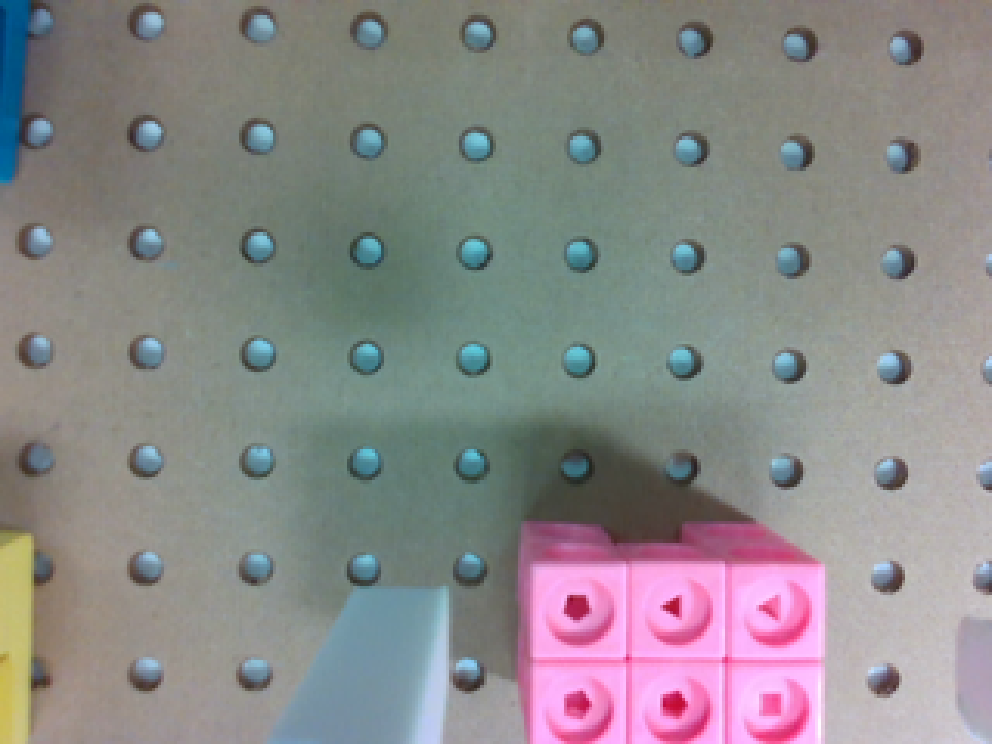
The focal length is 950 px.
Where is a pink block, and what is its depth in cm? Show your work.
Pixel: (677, 590)
Edge pixels: (671, 544), (671, 658)
Apparent size = 658 - 544 = 114 px
True size ~ 2.4 cm
Distance from the camera = focal length * true size / apparent size = 950 * 2.4 / 114 = 20.0 cm
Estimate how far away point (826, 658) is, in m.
0.233
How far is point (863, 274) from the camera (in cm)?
23.0
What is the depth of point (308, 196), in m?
0.223
